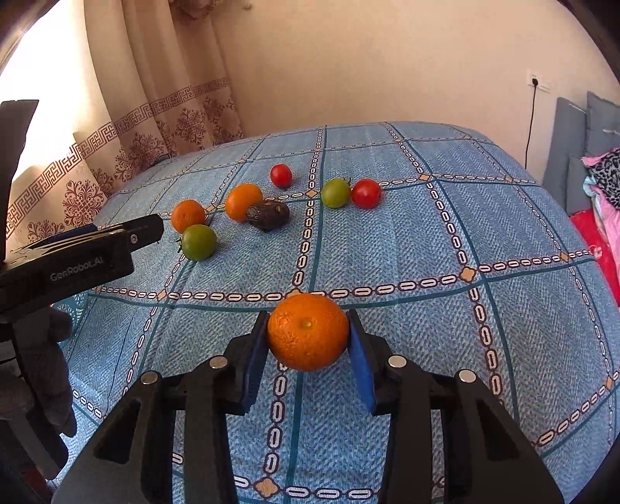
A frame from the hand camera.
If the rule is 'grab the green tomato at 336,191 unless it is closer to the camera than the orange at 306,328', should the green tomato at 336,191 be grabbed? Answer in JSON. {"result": "yes"}
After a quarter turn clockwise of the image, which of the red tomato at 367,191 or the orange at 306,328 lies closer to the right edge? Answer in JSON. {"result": "the red tomato"}
